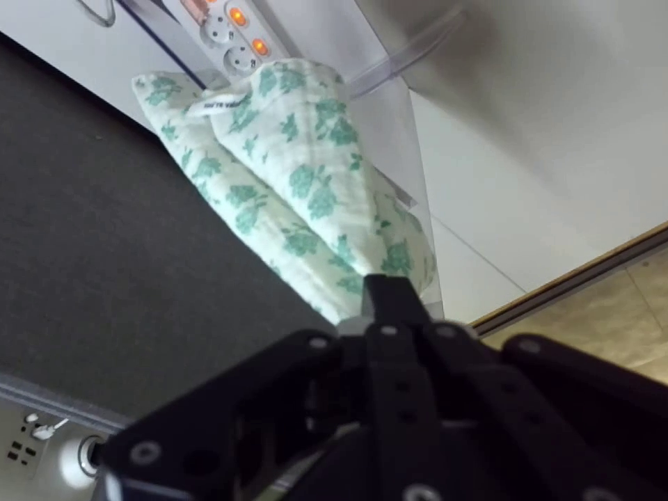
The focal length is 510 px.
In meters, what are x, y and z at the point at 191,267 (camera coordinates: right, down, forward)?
(-0.192, 0.023, 0.674)

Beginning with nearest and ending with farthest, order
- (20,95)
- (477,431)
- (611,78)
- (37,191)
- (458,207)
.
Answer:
(477,431), (37,191), (20,95), (611,78), (458,207)

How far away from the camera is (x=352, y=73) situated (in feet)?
2.211

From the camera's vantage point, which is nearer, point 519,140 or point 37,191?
point 37,191

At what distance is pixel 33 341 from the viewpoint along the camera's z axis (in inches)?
18.59

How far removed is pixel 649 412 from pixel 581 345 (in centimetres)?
235.3

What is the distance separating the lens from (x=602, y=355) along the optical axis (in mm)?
2197

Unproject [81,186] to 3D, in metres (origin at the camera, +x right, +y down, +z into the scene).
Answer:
(-0.313, -0.080, 0.612)

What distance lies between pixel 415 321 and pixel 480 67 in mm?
617

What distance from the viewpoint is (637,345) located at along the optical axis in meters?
2.152

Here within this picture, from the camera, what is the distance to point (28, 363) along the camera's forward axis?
46.0 centimetres

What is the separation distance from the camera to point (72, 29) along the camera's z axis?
2.029ft

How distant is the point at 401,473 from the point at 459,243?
866 millimetres

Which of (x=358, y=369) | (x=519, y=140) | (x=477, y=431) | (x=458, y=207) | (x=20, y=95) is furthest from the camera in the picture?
(x=458, y=207)

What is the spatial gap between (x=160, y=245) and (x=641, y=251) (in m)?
1.970

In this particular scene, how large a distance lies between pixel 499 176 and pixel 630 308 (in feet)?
5.443

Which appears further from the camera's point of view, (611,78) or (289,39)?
(611,78)

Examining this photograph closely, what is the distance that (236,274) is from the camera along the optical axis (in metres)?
0.733

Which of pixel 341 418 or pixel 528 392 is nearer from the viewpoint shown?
pixel 528 392

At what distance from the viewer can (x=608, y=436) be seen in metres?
0.106

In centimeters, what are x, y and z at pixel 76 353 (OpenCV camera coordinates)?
(-26.0, 10.5, 49.8)

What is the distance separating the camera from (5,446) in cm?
68.9
